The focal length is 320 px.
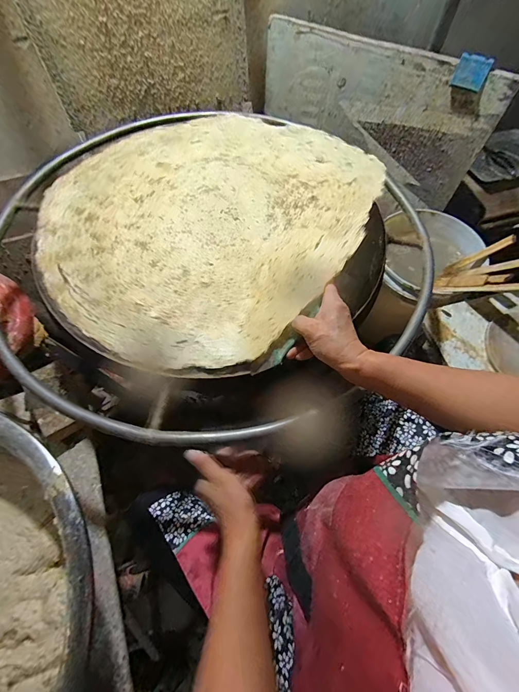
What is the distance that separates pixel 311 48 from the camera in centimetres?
79.5

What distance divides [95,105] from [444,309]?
1002 millimetres

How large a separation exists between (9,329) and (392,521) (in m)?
0.787

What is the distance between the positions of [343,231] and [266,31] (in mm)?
734

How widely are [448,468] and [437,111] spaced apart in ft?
2.968

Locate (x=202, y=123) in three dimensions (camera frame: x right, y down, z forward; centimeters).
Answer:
(-13.3, -51.6, 73.8)

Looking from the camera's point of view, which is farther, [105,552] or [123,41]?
[123,41]

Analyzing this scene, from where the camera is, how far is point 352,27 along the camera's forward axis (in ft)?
2.847

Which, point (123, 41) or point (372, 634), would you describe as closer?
point (372, 634)

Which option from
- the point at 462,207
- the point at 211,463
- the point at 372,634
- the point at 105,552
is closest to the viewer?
the point at 372,634

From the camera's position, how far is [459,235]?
0.871 meters

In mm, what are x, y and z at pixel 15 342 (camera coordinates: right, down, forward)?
(-513, -8, 671)

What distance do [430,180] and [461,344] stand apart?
508 millimetres

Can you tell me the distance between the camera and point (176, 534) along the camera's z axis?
513 millimetres

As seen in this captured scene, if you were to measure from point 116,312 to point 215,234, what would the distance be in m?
0.225

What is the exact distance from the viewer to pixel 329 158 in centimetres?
64.1

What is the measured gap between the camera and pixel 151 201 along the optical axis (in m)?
0.618

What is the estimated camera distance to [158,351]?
477 mm

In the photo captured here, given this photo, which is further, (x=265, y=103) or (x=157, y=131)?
(x=265, y=103)

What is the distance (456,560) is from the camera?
7.05 inches

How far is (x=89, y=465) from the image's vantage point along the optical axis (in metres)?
0.604

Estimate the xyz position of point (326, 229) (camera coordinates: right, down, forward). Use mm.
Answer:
(104, -180, 495)

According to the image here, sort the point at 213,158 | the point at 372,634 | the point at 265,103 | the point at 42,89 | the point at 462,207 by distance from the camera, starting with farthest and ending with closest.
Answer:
the point at 462,207 > the point at 265,103 > the point at 42,89 > the point at 213,158 > the point at 372,634
